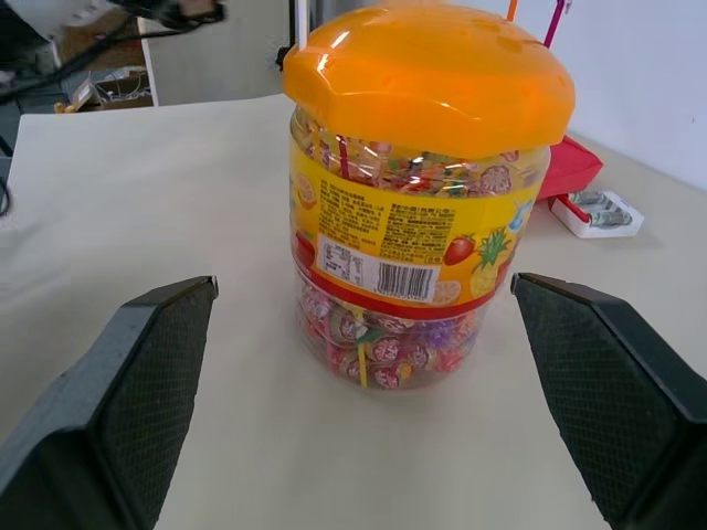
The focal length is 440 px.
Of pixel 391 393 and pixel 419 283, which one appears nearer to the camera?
pixel 419 283

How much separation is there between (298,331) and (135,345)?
10.62 inches

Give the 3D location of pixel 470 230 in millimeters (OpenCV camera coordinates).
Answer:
(60, -15, 212)

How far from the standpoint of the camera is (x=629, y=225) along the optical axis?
0.462 meters

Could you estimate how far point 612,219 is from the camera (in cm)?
46.4

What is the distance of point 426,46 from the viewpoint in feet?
0.602

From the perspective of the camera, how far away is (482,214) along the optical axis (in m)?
0.207

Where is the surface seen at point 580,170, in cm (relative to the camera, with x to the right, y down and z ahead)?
(26.7, -10.4, 49.4)

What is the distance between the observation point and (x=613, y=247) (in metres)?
0.449

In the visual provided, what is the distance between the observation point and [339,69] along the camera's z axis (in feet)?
0.613

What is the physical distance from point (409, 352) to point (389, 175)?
4.97 inches

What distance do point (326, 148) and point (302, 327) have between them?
14.8cm

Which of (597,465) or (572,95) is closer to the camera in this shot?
(597,465)

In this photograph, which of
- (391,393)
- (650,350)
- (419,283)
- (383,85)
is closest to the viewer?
(650,350)

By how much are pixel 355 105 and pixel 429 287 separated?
0.101 meters

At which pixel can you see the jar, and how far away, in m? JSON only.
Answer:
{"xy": [420, 243], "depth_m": 0.213}

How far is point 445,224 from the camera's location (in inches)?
8.13

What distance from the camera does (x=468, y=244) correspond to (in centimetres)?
21.7
